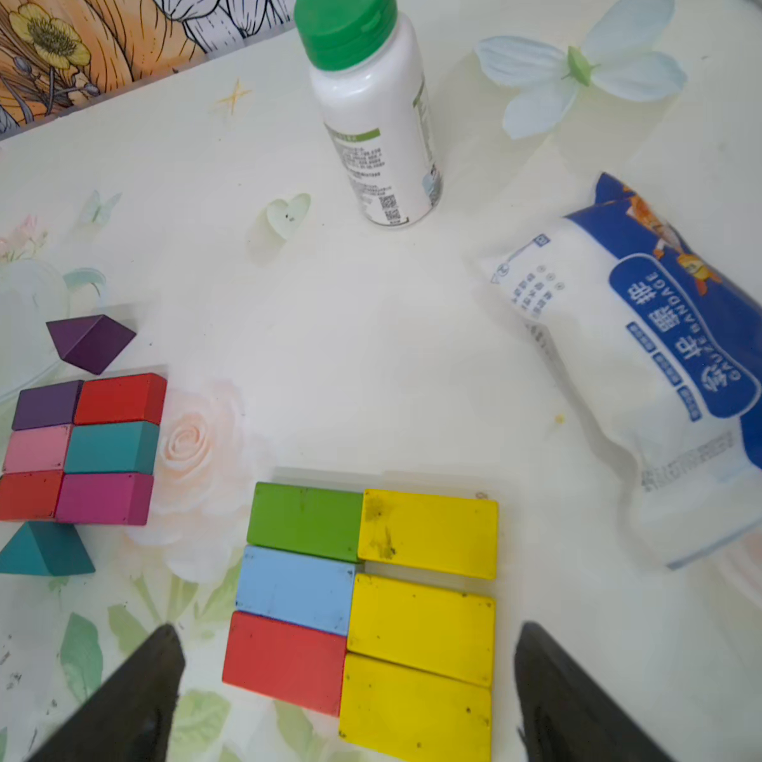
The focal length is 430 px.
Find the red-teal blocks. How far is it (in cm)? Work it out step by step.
Position in the image: (80, 449)
Opposite edges: (111, 472), (112, 423)
Span in pixels = √((112 - 111)² + (472 - 423)²) = 49 px
Actual span ≈ 2.9 cm
Distance = focal length × actual span / span in pixels = 430 × 2.9 / 49 = 25.4 cm
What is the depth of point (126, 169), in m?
0.374
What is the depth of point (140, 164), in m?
0.368
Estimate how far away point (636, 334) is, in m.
0.160
